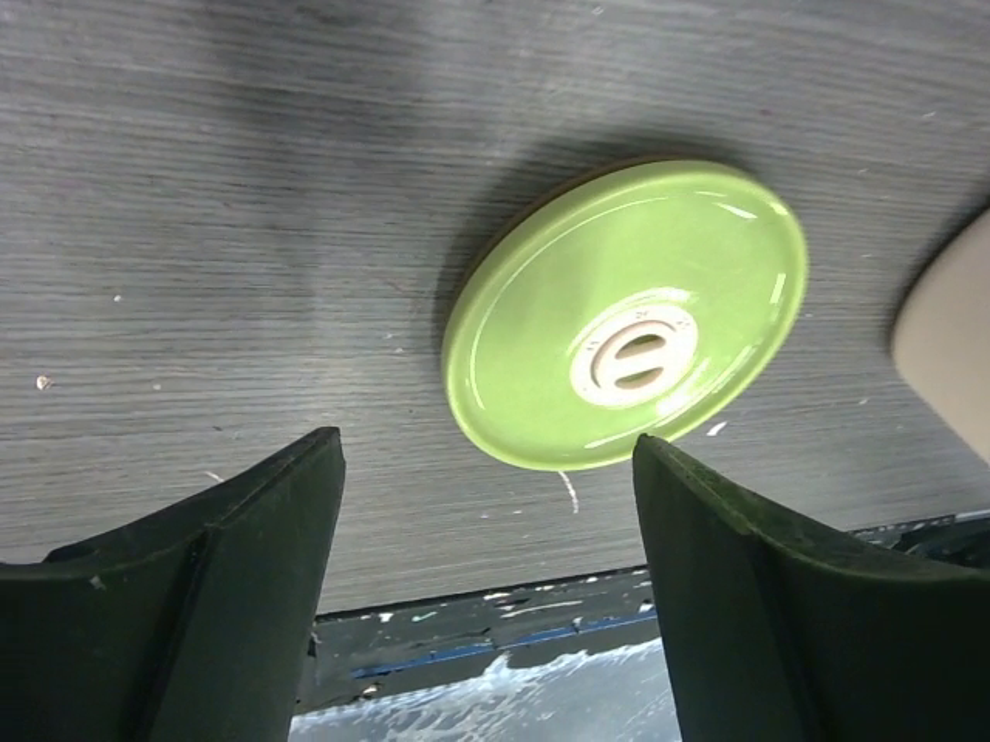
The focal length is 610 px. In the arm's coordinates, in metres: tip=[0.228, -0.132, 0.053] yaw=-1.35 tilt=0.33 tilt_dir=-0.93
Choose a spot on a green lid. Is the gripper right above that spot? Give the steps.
Green lid: pixel (624, 314)
Spot straight below the gripper: (457, 366)
Error right in the image: about 0.052 m
Error up in the image: about 0.005 m
Image right, in the arm's axes = (cos(yaw), sin(yaw)) = (cos(-1.35), sin(-1.35)) = (0.219, -0.976)
Image up, in the arm's axes = (-sin(yaw), cos(yaw)) = (0.976, 0.219)
Move = error right * image right + error up * image up = 0.052 * (0.219, -0.976) + 0.005 * (0.976, 0.219) = (0.016, -0.050) m
Target = tip + move = (0.228, -0.132) + (0.016, -0.050) = (0.244, -0.182) m
Distance to move = sqrt(0.016^2 + (-0.050)^2) = 0.052 m
Lined up (within 0.02 m)? 0.052 >= 0.02, so no
